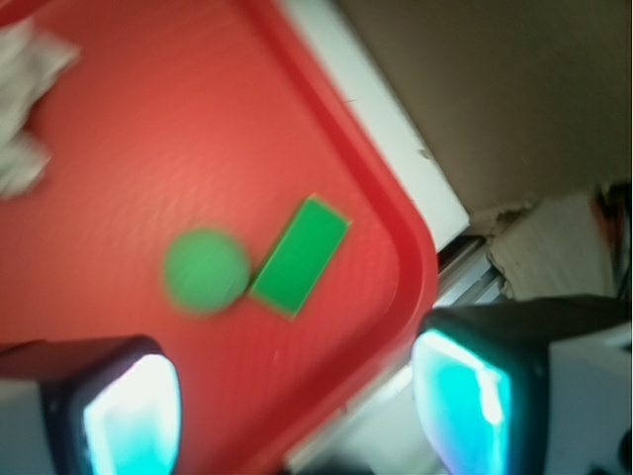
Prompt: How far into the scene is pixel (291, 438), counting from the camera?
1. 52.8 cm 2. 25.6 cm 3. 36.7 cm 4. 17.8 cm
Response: 4

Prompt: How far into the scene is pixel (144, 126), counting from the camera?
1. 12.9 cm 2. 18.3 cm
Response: 2

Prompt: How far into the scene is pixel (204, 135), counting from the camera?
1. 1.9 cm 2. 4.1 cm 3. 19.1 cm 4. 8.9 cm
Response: 3

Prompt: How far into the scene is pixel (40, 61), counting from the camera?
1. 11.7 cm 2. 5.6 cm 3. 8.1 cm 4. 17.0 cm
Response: 4

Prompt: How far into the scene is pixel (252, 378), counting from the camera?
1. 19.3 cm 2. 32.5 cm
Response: 1

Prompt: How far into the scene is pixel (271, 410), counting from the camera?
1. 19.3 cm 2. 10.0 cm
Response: 1

